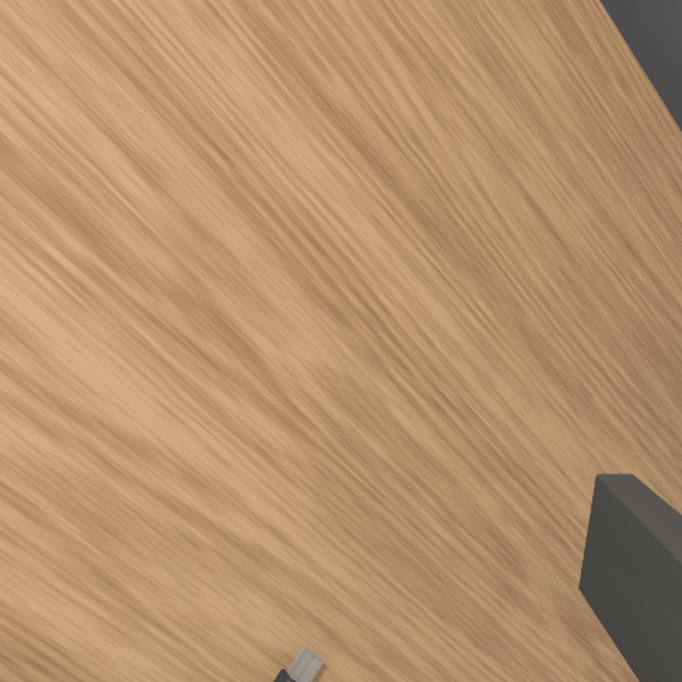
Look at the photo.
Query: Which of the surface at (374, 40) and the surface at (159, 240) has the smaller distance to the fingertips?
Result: surface at (159, 240)
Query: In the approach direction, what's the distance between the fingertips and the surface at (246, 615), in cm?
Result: 15.8
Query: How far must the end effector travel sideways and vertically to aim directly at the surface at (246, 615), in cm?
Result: 2.4 left, then 16.0 down
